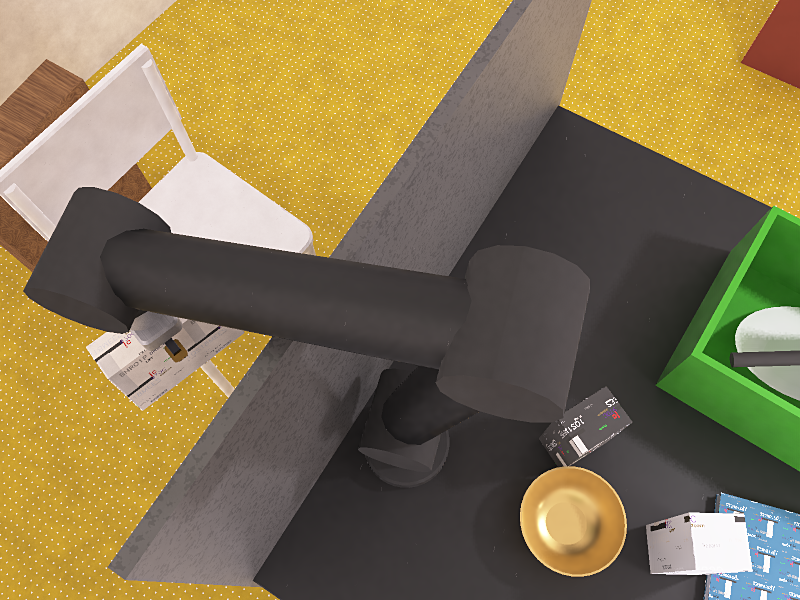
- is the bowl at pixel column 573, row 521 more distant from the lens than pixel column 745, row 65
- no
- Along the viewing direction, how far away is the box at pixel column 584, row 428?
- 106 centimeters
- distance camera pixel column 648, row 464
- 119 centimeters
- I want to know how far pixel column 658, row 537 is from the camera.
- 110 centimeters
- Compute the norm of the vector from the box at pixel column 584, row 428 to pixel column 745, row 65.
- 201 centimeters
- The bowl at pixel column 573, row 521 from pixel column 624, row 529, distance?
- 8 centimeters
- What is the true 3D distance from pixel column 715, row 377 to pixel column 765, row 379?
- 12 centimeters
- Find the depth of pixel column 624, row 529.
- 110 centimeters
